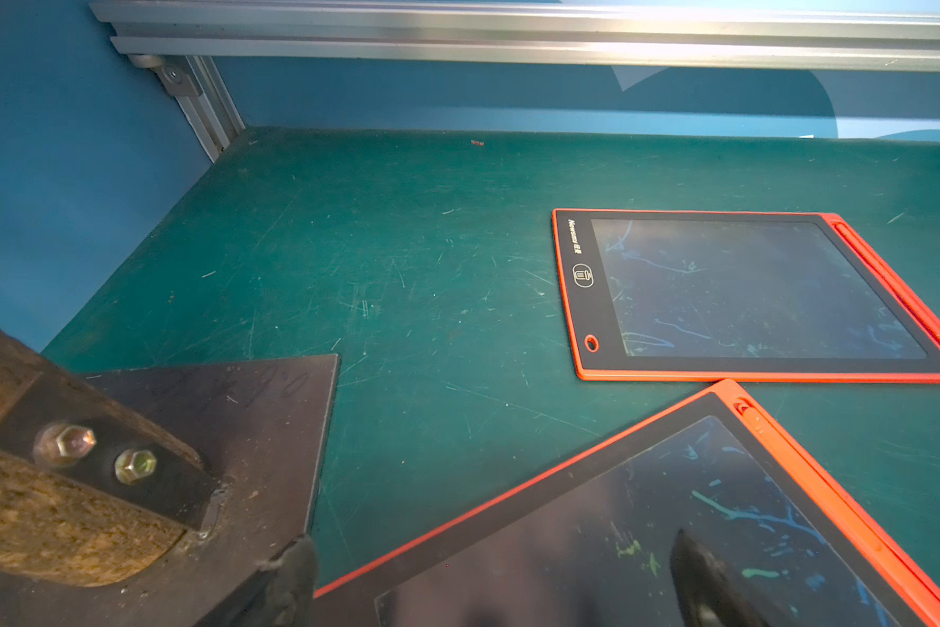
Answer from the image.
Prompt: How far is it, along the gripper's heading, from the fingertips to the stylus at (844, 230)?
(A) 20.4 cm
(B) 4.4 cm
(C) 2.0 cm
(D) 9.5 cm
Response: A

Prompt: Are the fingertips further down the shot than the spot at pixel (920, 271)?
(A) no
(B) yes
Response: B

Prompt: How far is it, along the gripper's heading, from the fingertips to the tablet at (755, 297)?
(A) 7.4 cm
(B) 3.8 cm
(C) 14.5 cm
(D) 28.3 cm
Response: C

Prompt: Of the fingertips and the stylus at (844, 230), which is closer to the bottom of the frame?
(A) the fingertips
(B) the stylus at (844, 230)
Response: A

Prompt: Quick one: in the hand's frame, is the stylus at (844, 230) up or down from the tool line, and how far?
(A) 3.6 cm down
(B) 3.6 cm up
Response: B

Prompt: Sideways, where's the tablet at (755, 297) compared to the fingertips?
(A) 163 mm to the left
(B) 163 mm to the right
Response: B

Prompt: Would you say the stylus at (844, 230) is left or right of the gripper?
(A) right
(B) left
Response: A

